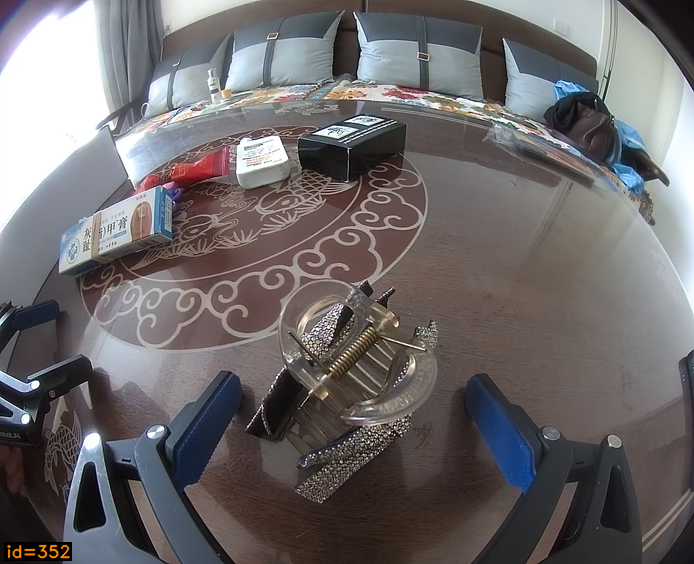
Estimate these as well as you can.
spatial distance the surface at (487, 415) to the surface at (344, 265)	0.111 m
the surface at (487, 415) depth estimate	0.086 m
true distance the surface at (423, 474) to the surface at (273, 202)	0.203 m
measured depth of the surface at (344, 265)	0.156 m
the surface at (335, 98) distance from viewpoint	0.690 m
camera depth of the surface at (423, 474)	0.090 m
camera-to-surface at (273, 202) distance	0.195 m
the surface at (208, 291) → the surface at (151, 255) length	0.079 m
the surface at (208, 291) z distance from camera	0.145 m
